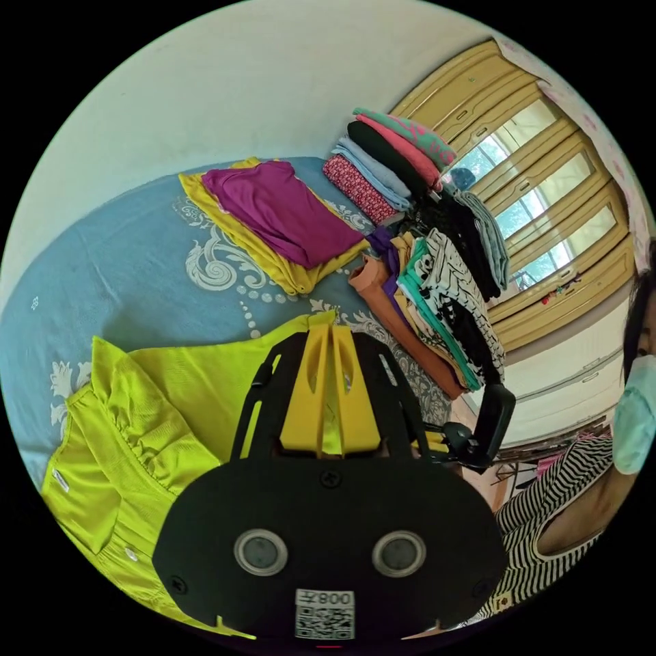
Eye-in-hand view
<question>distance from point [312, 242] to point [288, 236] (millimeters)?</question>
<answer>~53 millimeters</answer>
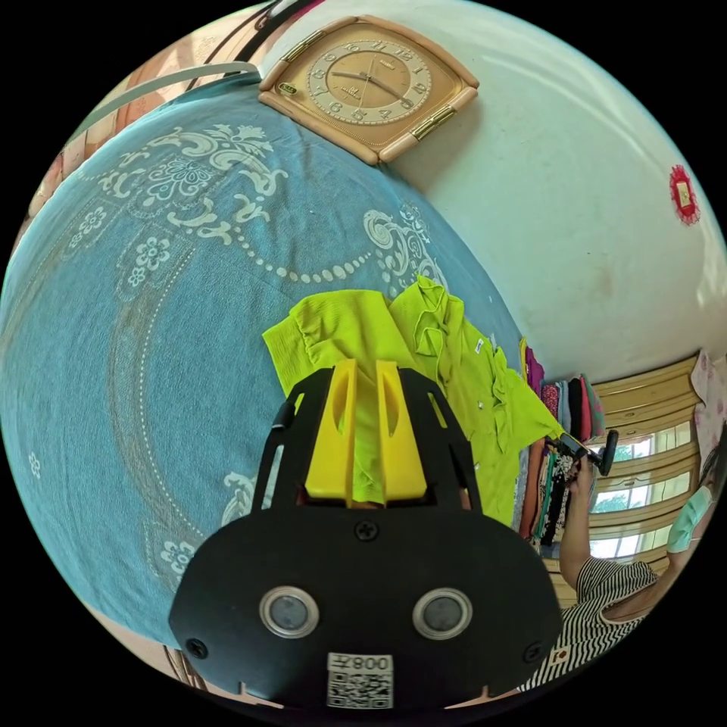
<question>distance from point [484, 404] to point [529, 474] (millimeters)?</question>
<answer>~648 millimeters</answer>
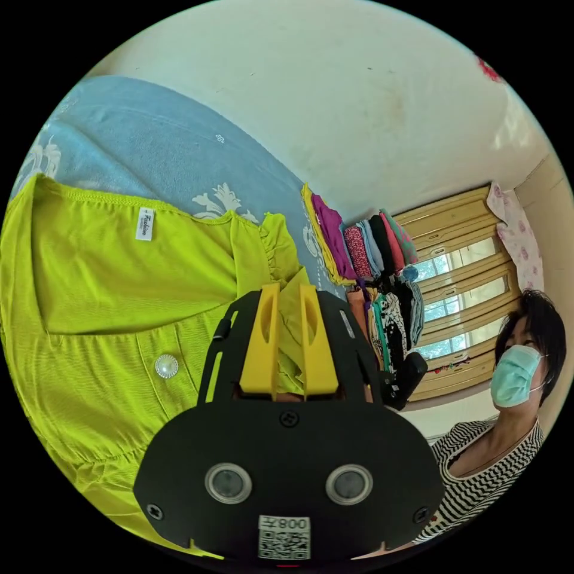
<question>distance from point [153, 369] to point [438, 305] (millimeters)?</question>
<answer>~1875 millimeters</answer>
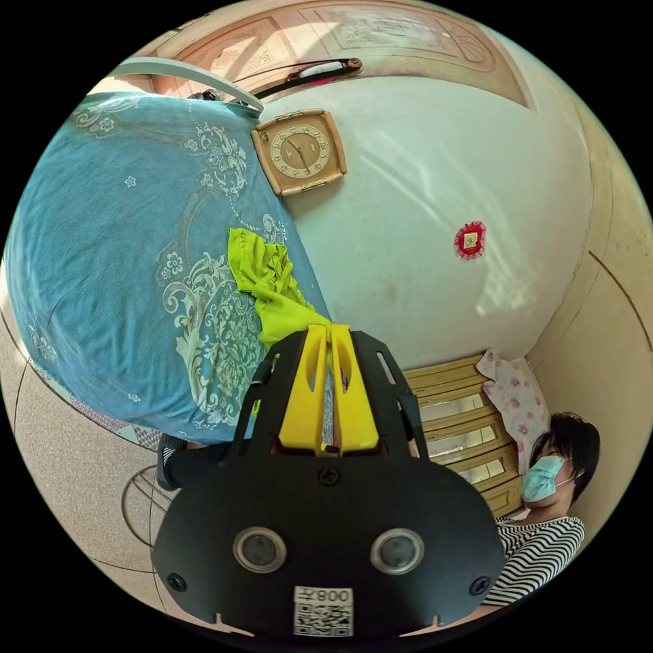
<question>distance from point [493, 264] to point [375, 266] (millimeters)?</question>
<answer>~991 millimeters</answer>
